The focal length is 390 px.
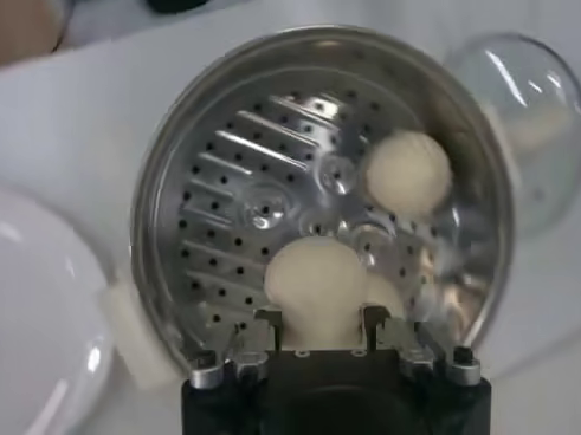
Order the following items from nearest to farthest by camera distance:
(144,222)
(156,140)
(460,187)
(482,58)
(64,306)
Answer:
(156,140)
(144,222)
(460,187)
(64,306)
(482,58)

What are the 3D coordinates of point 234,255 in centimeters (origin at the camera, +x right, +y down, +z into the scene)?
(-4.9, 3.4, 34.5)

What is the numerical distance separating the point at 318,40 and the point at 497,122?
0.176 metres

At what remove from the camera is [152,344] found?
0.896 ft

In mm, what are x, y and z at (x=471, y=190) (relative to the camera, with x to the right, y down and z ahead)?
(167, -24, 353)

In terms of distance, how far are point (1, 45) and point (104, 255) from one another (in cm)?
98.5

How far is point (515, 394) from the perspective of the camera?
0.564m

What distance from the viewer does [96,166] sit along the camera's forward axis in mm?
449

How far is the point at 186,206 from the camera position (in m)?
0.334

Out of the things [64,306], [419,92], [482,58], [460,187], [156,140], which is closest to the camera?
[156,140]

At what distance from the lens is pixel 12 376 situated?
1.416ft

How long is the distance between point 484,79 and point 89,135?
1.716 feet

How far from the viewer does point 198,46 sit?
470 millimetres

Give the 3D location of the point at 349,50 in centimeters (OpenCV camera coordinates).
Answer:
(4.6, -13.0, 30.3)

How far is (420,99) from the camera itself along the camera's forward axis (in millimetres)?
336

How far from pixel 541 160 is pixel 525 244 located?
4.99 inches

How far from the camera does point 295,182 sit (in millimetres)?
354

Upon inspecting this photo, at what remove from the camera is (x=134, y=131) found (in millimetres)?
457

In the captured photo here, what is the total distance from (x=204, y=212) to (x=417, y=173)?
0.188 metres

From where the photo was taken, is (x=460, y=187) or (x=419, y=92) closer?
(x=419, y=92)

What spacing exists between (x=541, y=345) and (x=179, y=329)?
552 millimetres

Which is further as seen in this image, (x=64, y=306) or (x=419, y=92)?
(x=64, y=306)

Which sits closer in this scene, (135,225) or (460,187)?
(135,225)
